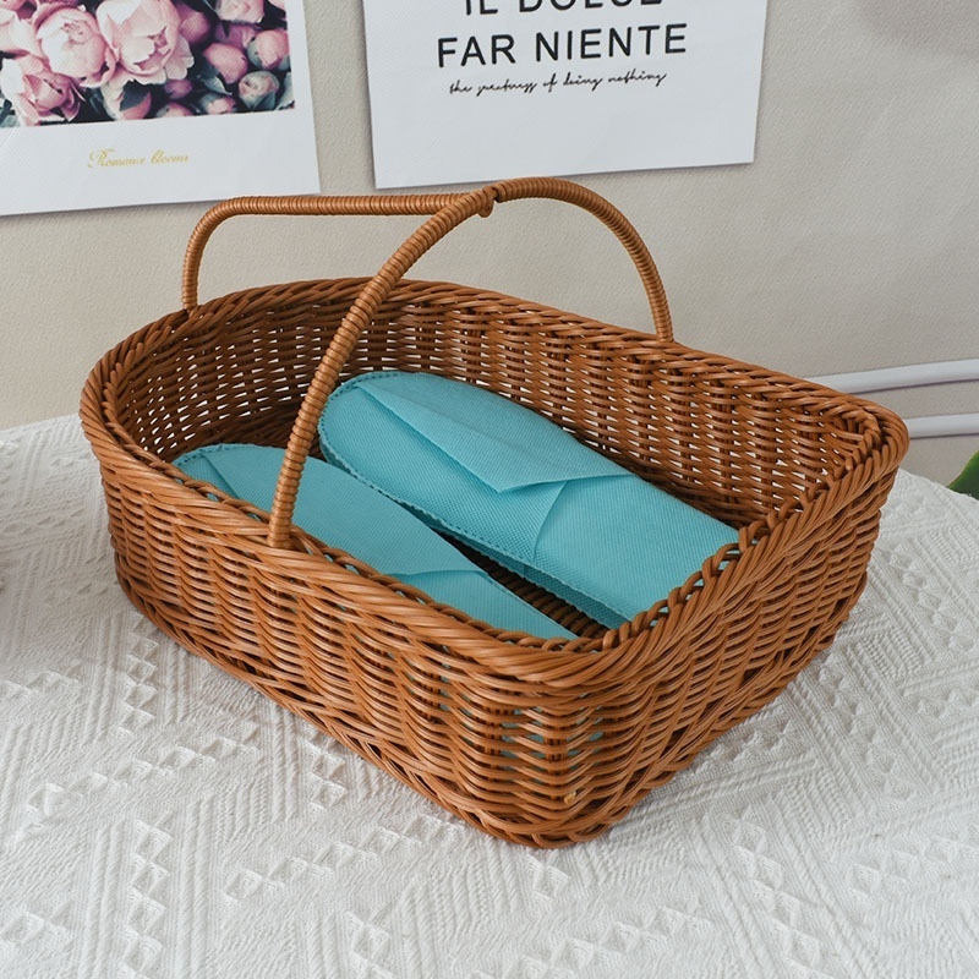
From the viewpoint of this photo, the arched basket handle at pixel (398, 269) is 70 centimeters away.
The camera sees the pair of teal slippers at a depth of 85 centimeters.
Based on the photo, the length of the pair of teal slippers is estimated at 29 centimeters.
